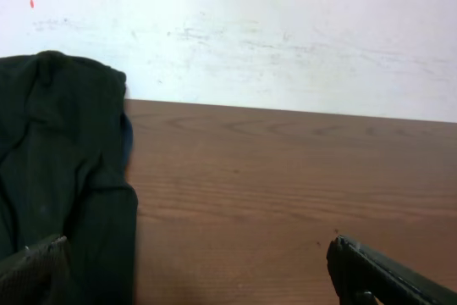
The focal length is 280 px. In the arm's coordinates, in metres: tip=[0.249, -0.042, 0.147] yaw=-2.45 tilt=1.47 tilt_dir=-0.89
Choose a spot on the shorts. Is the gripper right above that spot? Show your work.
Shorts: at (13, 169)
Going straight down, the gripper lands: below the image
Offset right in the image ≈ -0.177 m
Offset up in the image ≈ 0.159 m
Image right, in the arm's axes = (cos(yaw), sin(yaw)) = (cos(-2.45), sin(-2.45)) = (-0.770, -0.638)
Image up, in the arm's axes = (-sin(yaw), cos(yaw)) = (0.638, -0.770)
Move = offset right · image right + offset up · image up = -0.177 · (-0.770, -0.638) + 0.159 · (0.638, -0.770) = (0.238, -0.010) m
Target = tip + move = (0.249, -0.042) + (0.238, -0.010) = (0.487, -0.052) m
Distance to move = √(0.238² + (-0.010)²) = 0.238 m
Lined up (within 0.02 m)? 0.238 ≥ 0.02, so no
